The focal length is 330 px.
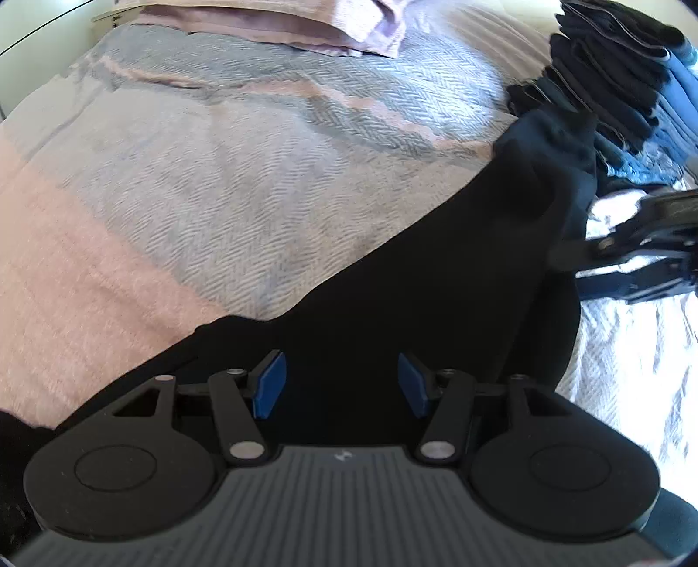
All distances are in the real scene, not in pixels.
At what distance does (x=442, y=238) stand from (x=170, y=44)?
0.58 meters

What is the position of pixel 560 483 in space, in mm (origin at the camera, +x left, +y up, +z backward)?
(-42, -40, -42)

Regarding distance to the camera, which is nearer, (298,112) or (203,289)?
(203,289)

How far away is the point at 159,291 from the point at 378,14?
0.44m

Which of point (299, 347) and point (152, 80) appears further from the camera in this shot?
point (152, 80)

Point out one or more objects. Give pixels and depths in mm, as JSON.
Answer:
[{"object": "long black garment", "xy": [436, 271], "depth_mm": 193}]

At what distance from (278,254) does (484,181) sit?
0.16 m

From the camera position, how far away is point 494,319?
0.551ft

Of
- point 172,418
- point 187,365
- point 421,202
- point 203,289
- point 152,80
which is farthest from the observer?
point 152,80

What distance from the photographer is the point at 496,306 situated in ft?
0.56

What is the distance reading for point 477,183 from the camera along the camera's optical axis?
0.739ft

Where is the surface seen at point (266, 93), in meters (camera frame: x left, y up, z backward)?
(0.087, 0.204, -0.317)

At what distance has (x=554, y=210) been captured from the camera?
19.4 centimetres

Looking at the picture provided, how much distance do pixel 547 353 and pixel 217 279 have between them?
21.0cm

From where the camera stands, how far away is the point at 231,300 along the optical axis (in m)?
0.20

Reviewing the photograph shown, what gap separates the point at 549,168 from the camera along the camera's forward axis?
8.49 inches

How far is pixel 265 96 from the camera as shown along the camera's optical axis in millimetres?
314

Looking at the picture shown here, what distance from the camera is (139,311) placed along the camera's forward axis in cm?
18.5
